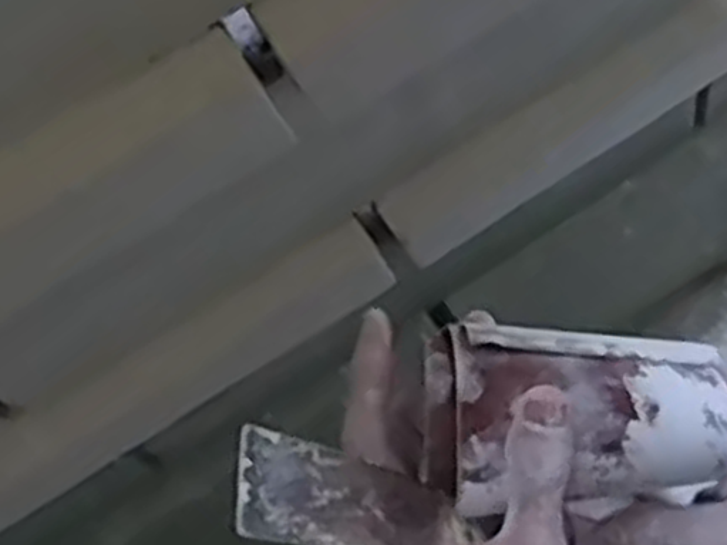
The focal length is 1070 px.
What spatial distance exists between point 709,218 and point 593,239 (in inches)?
17.01

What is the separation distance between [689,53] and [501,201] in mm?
196

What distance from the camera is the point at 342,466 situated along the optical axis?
381mm

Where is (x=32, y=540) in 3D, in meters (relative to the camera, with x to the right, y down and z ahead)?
(-0.300, 0.249, 1.084)

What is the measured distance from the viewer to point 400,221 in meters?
0.82

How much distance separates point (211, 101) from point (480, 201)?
1.020 ft

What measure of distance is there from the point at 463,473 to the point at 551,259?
0.78 m

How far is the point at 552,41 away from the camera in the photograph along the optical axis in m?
0.77

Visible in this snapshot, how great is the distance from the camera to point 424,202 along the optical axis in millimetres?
820

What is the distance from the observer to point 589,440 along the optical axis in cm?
36.6

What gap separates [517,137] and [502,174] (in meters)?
0.03

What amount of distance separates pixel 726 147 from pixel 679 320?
52.9 centimetres

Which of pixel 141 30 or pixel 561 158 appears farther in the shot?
pixel 561 158

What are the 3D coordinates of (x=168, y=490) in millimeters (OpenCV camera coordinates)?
(-178, 207, 1078)

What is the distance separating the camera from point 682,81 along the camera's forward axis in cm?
86.5

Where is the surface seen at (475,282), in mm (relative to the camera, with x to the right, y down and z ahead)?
(116, 10, 1090)

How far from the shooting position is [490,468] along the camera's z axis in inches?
14.46

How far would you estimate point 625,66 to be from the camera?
0.82m

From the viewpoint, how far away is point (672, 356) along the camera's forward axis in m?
0.39
